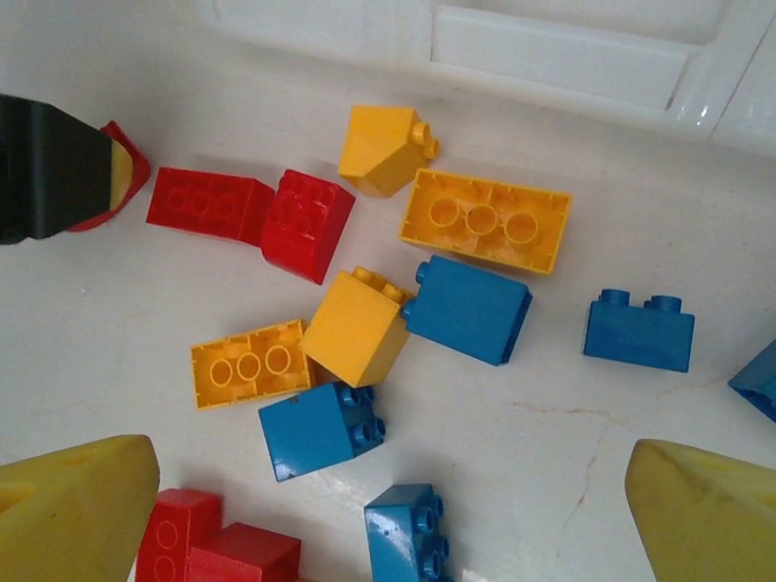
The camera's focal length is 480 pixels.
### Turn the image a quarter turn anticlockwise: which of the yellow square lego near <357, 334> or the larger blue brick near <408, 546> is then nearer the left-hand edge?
the yellow square lego

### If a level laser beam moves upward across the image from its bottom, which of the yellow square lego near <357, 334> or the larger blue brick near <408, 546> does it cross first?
the larger blue brick

